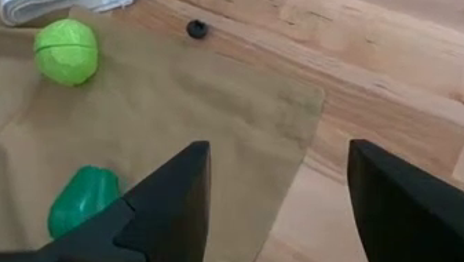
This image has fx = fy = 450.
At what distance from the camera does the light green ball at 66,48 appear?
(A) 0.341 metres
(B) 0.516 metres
A
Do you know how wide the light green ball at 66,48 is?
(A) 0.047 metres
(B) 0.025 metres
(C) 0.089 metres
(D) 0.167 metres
A
